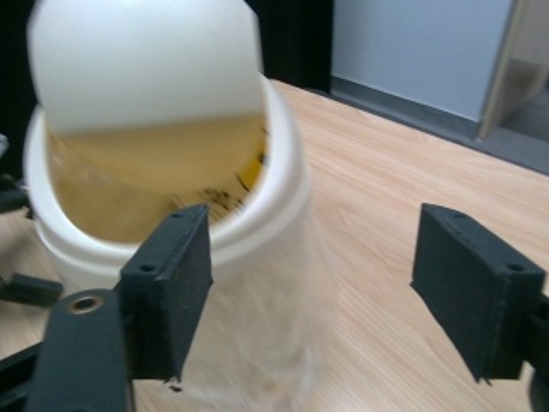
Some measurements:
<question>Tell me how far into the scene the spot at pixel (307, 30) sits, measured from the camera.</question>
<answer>About 150cm.</answer>
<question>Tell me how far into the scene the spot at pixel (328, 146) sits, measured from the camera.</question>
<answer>About 44cm.</answer>
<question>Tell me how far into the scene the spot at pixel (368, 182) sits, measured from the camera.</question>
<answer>About 38cm.</answer>
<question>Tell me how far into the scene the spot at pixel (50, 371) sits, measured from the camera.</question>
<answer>About 5cm.</answer>
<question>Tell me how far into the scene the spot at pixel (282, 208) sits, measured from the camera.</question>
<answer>About 16cm.</answer>
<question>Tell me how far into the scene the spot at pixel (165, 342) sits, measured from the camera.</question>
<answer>About 7cm.</answer>
